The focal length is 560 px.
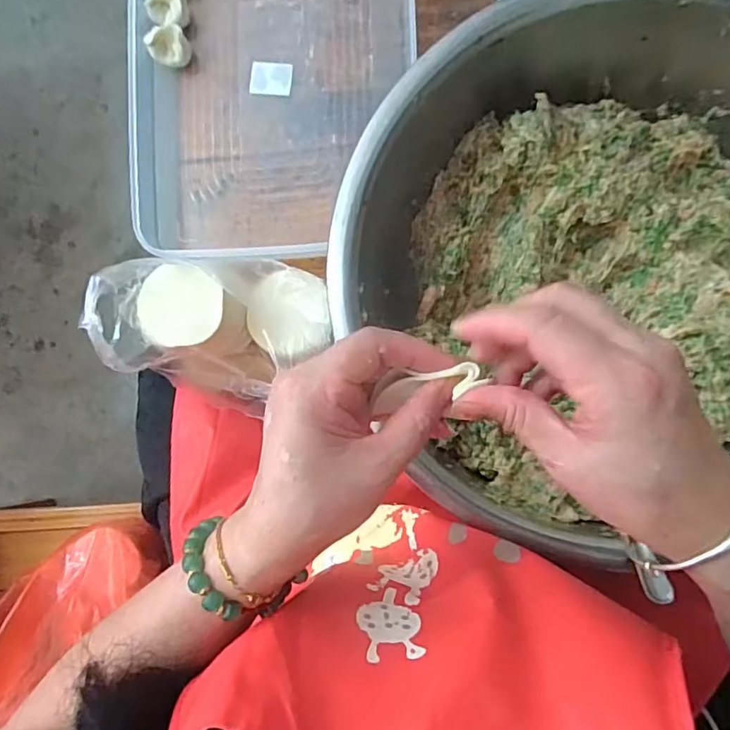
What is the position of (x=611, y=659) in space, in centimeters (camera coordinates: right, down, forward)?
(11.2, 13.5, 24.3)

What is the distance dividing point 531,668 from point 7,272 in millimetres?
1235

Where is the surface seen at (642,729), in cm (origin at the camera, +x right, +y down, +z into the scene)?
(10.9, 14.4, 20.8)

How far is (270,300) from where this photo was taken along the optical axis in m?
0.481

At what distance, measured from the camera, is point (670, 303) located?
0.426m

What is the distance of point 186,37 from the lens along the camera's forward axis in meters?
0.566

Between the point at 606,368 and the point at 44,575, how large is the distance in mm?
598

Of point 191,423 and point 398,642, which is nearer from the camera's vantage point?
point 398,642

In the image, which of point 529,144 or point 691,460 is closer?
point 691,460

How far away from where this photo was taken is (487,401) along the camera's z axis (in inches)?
10.06

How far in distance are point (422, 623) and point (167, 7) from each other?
58.9cm

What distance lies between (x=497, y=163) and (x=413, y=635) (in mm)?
344

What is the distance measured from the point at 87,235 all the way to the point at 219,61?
28.09 inches

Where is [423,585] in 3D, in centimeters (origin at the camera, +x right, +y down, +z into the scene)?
(3.5, 13.4, 32.4)

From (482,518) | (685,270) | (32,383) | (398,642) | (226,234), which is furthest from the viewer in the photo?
(32,383)

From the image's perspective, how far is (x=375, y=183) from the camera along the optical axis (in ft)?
1.333

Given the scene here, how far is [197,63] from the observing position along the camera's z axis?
1.876 ft

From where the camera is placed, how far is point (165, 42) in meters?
0.545

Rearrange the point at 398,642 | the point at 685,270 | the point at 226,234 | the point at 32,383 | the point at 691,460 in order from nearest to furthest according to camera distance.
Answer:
the point at 691,460
the point at 398,642
the point at 685,270
the point at 226,234
the point at 32,383

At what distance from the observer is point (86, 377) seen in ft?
3.533

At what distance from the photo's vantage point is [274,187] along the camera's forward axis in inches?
21.43

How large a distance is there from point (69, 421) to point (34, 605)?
0.584m

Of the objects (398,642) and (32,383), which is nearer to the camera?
(398,642)
